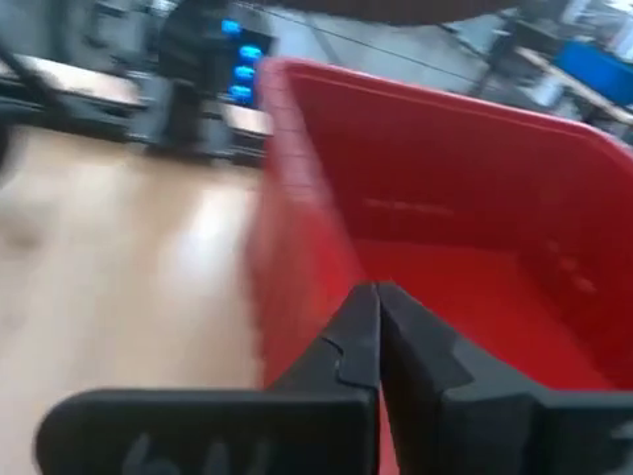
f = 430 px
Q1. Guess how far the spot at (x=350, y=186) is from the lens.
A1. Somewhere near 49.3 centimeters.

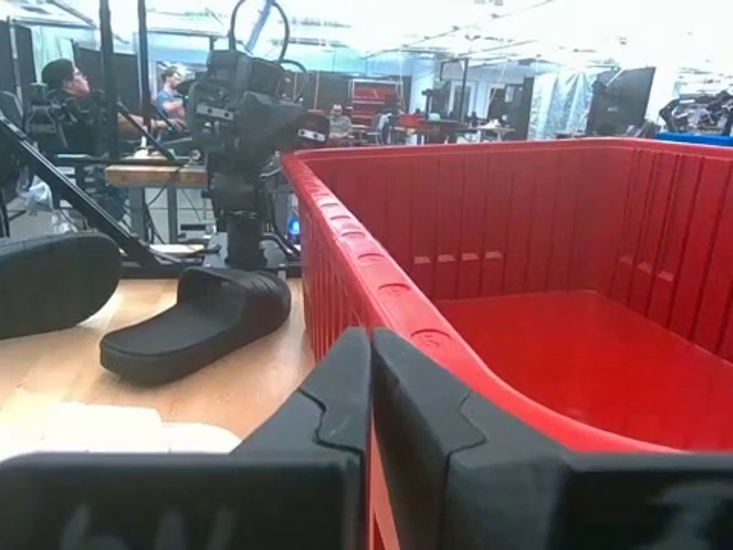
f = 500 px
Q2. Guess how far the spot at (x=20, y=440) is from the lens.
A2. Somewhere near 35.7 centimeters.

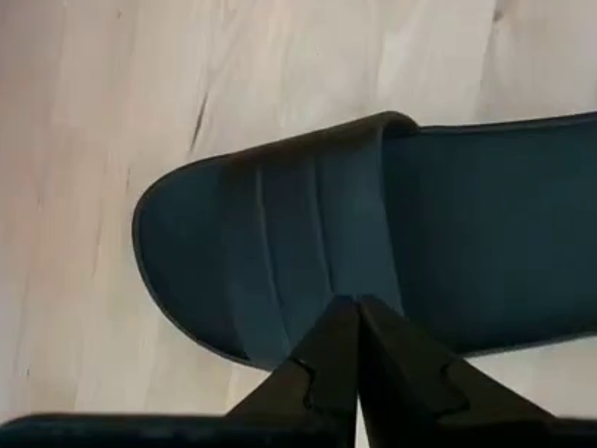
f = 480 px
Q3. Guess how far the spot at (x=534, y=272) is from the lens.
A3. Somewhere near 19.4 centimeters.

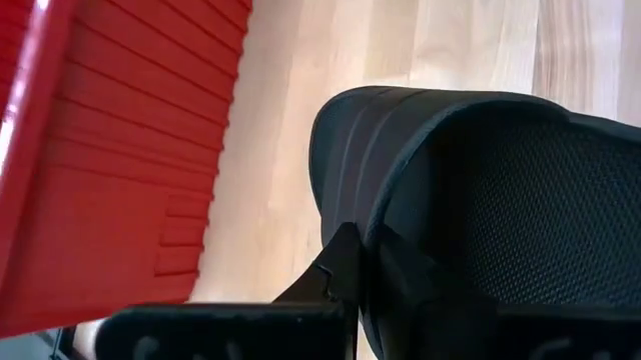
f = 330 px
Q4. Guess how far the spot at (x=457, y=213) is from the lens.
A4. Somewhere near 14.4 centimeters.

